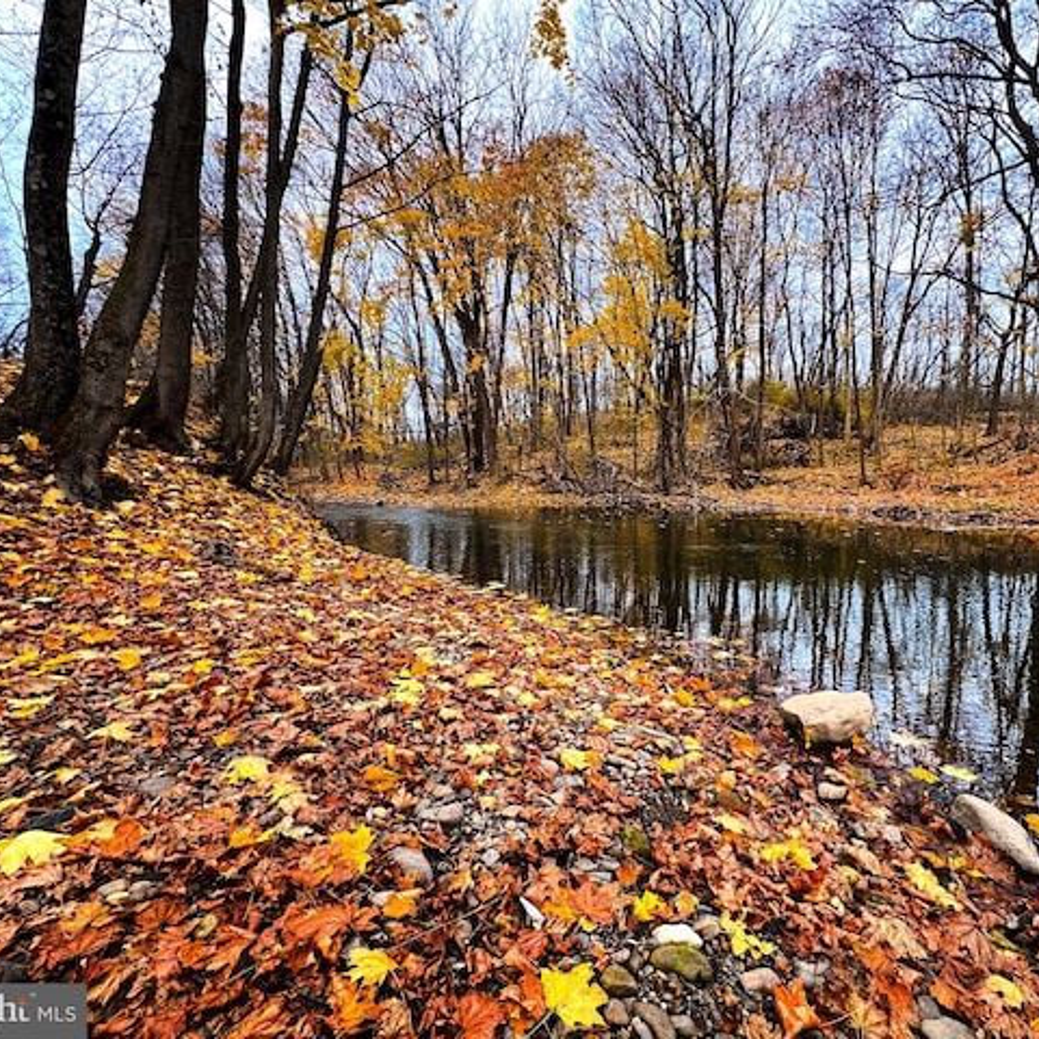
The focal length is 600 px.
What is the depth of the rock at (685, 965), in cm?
184.8
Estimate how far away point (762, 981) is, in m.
1.863
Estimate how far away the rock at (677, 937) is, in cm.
194.3
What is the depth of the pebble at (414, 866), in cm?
205.1
